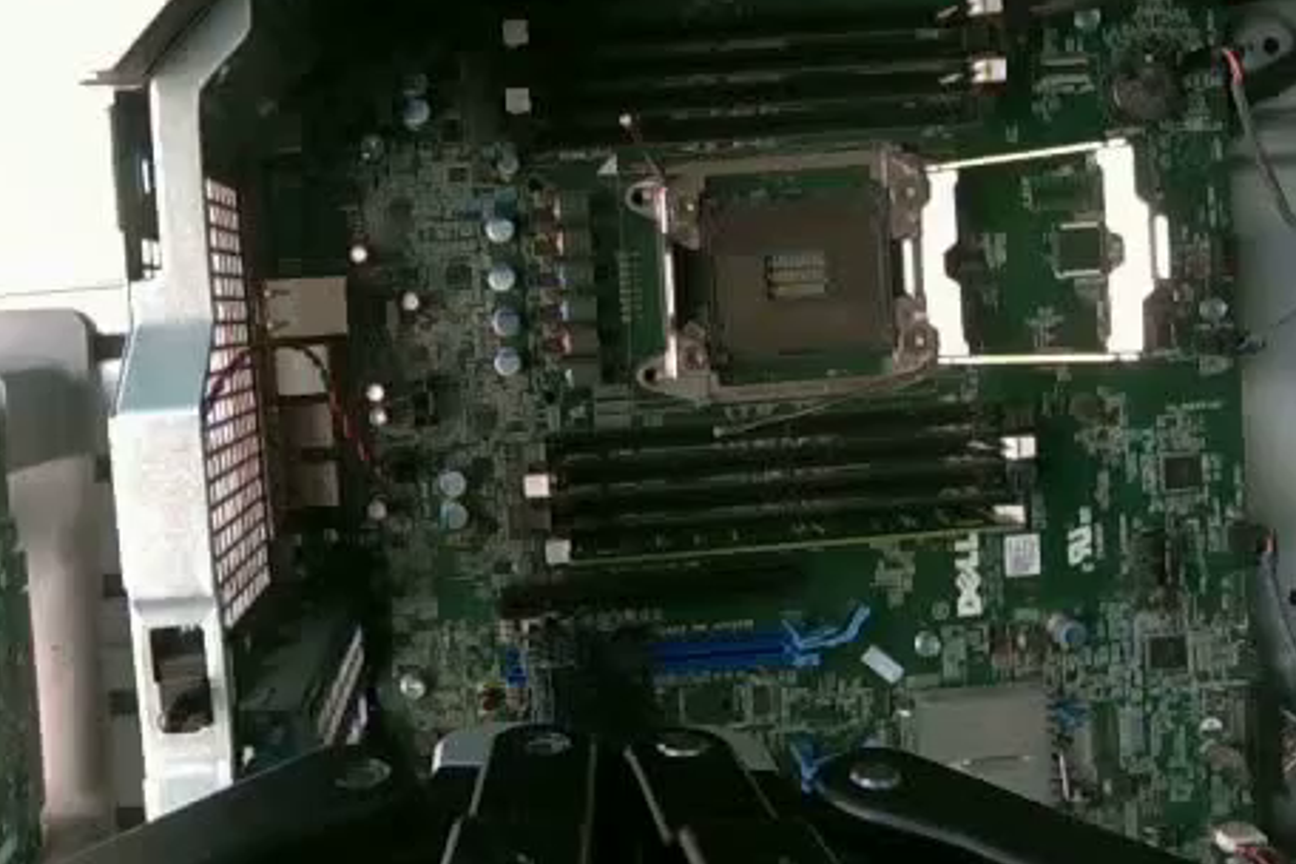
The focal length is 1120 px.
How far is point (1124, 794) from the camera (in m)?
0.359
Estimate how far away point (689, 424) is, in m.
0.351
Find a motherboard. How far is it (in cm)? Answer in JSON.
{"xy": [765, 368], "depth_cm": 35.0}
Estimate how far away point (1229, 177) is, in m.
0.354
